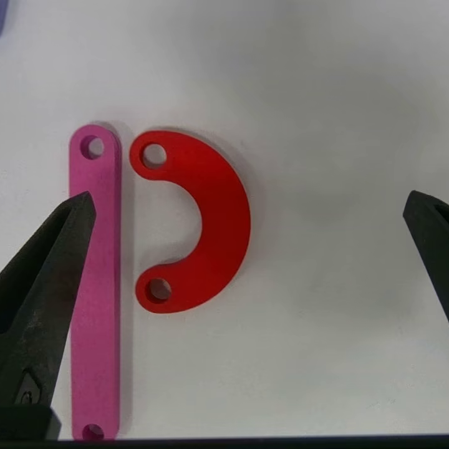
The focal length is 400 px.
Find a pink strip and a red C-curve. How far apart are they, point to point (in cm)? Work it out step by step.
Pink strip: pixel (95, 280), depth ≈ 15.4 cm
Red C-curve: pixel (207, 224), depth ≈ 14.9 cm
Gap in the image plane ≈ 4.8 cm
Depth gap = 15.4 - 14.9 = 0.5 cm
Straight-line distance = √(gap in the image plane² + depth gap²) = √(4.8² + 0.5²) = 4.8 cm
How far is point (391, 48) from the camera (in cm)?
14.6
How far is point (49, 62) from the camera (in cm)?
15.6
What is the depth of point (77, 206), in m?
0.111
